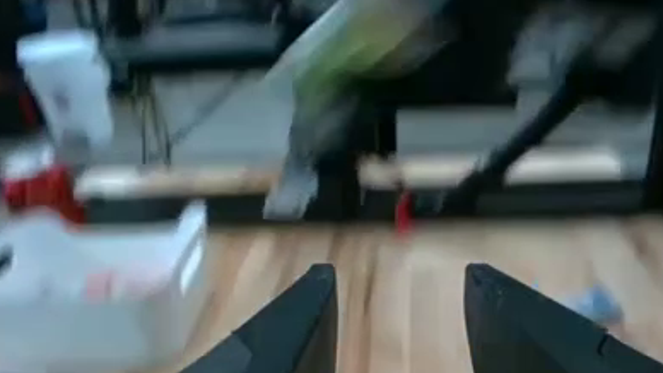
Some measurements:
### Determine whether point column 592, row 337 is located at a distance greater than 9 cm from the camera. (yes/no)
no

### Determine whether point column 602, row 177 is located at a distance greater than 100 cm from the camera. (yes/no)
no

### Determine whether point column 161, row 74 is located at a distance greater than 200 cm from the camera. (yes/no)
no

